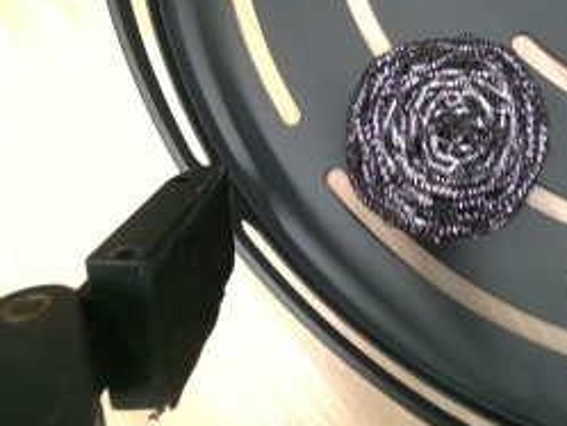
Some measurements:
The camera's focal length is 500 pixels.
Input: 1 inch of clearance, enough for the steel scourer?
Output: No.
